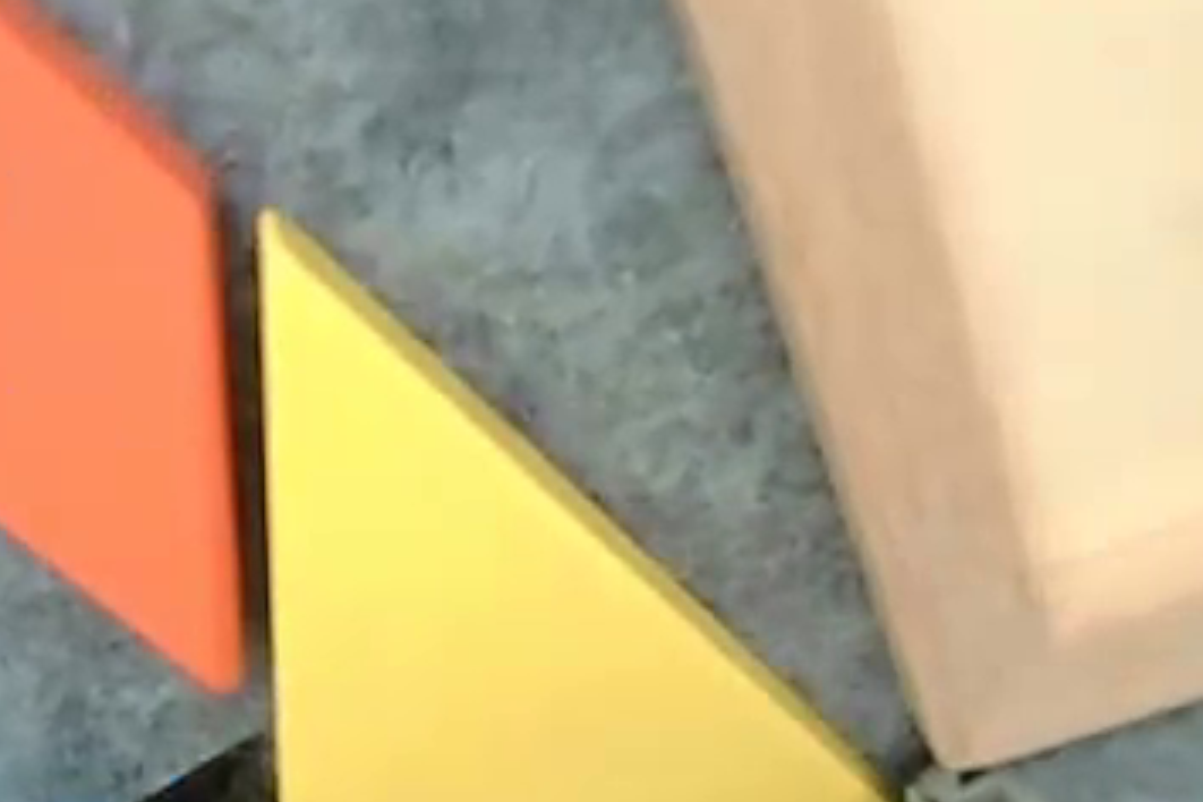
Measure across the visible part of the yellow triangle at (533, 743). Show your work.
Real size ≈ 4.1 cm
Opposite edges: (275, 753), (835, 732)
Size in the image = √((835 - 275)² + (753 - 732)²) = 560 px
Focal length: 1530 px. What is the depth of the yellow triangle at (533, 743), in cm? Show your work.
Distance = focal length · real size / size in the image = 1530 · 4.1 / 560 = 11.2 cm
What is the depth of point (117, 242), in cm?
8.9
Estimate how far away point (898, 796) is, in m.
0.120
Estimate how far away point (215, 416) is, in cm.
9.5
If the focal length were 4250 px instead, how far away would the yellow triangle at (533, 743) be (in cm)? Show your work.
Distance = focal length · real size / size in the image = 4250 · 4.1 / 560 = 31.1 cm
